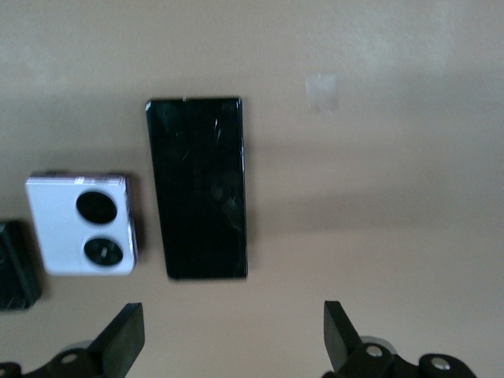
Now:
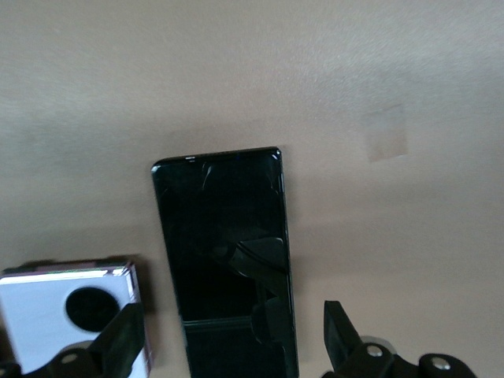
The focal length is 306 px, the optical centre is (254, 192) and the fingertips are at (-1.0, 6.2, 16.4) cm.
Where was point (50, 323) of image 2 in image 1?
[65, 216]
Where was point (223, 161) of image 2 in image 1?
[199, 104]
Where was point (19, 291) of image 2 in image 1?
[42, 190]
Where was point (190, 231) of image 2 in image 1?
[171, 154]
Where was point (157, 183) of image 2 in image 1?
[149, 116]
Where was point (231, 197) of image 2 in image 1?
[203, 132]
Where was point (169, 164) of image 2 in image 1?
[160, 103]
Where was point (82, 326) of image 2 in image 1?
[89, 219]
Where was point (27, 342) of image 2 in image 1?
[47, 229]
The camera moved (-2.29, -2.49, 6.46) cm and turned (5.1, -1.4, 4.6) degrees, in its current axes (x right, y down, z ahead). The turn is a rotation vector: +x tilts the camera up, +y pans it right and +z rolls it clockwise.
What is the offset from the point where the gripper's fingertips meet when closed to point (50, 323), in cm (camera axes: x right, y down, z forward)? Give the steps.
Match in image 1: (65, 216)
Lens distortion: small
Without the rotation = (65, 216) rotated by (-5.1, 1.4, -4.6) degrees = (76, 258)
Parallax in y = 258 - 323 = -65 px
Pixels from centre = 258 - 192 = 66 px
Depth = (focal length * move down - pixels from centre * move ahead) / parallax = (306 * (-2.49) - 66 * 6.46) / (-65) = (-761.94 - 426.36) / (-65) = -1188.3 / (-65) = 18.3 cm
Right of the camera = (x - centre x) * depth / focal length = (50 - 254) * 18.3 / 306 = -12.2 cm
Down from the camera = (y - centre y) * depth / focal length = (323 - 192) * 18.3 / 306 = 7.8 cm
From the fingertips = (right, down, depth) - fingertips = (-12.2, 7.8, 18.3) - (-1.0, 6.2, 16.4) = (-11.2, 1.6, 1.9) cm
Is that point where the fingertips would close? no
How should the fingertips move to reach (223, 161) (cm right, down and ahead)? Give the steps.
Match in image 1: (199, 104)
Lens distortion: small
Without the rotation = (199, 104) rotated by (-5.1, 1.4, -4.6) degrees = (202, 137)
Parallax in y = 137 - 161 = -24 px
Pixels from centre = 137 - 192 = -55 px
Depth = (focal length * move down - pixels from centre * move ahead) / parallax = (306 * (-2.49) - (-55) * 6.46) / (-24) = (-761.94 - (-355.3)) / (-24) = -406.64 / (-24) = 16.9 cm
Right of the camera = (x - centre x) * depth / focal length = (223 - 254) * 16.9 / 306 = -1.7 cm
Down from the camera = (y - centre y) * depth / focal length = (161 - 192) * 16.9 / 306 = -1.7 cm
From the fingertips = (right, down, depth) - fingertips = (-1.7, -1.7, 16.9) - (-1.0, 6.2, 16.4) = (-0.7, -7.9, 0.5) cm
Is that point where the fingertips would close? no
